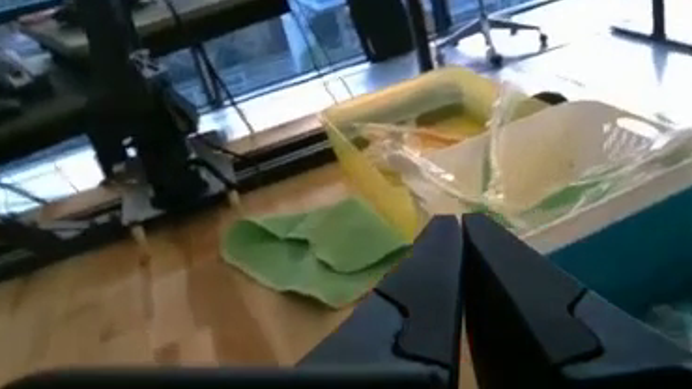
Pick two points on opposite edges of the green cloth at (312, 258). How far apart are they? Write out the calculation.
True span ≈ 14.8 cm
Opposite edges: (244, 272), (402, 241)
Span in the image = √((402 − 244)² + (272 − 241)²) = 161 px
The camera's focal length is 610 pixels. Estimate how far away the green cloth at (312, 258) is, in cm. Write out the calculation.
Distance from the camera = focal length × true span ÷ span in the image = 610 × 14.8 ÷ 161 = 56.1 cm
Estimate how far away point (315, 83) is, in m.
3.634
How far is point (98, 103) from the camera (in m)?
0.624
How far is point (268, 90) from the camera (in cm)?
371.5
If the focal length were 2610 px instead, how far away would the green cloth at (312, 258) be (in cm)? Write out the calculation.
Distance from the camera = focal length × true span ÷ span in the image = 2610 × 14.8 ÷ 161 = 239.9 cm
